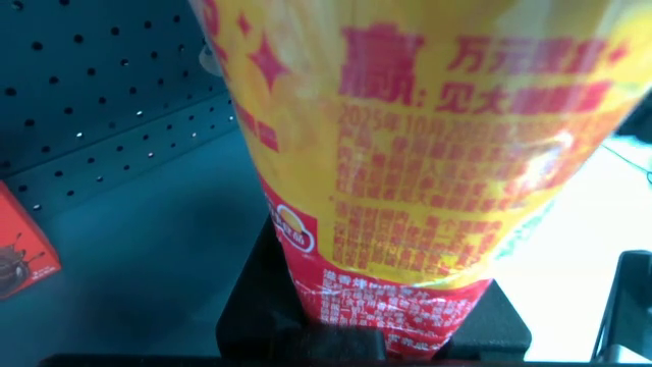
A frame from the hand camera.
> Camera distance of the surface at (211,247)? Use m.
roughly 0.286 m
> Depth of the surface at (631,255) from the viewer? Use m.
roughly 0.465 m
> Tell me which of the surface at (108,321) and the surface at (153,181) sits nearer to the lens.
the surface at (108,321)
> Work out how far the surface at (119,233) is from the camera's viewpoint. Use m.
roughly 0.278 m
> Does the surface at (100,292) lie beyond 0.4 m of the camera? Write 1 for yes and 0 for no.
0
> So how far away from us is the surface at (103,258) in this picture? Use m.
roughly 0.260 m
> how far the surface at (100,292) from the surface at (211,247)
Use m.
roughly 0.085 m
